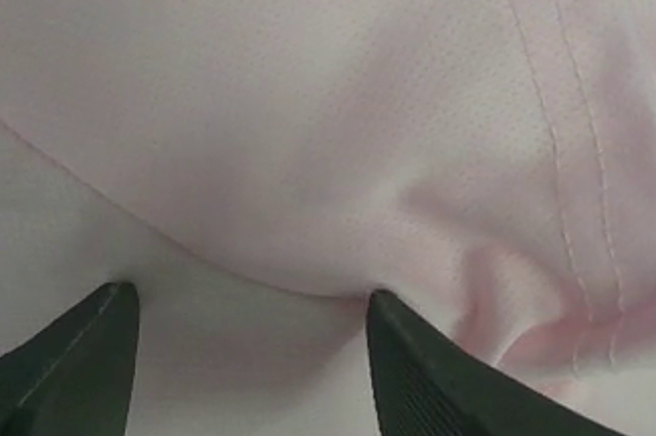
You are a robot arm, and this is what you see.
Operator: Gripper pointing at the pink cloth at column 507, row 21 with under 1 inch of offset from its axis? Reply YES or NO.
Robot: NO.
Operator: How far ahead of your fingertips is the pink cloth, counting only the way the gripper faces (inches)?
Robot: Approximately 1.5 inches.
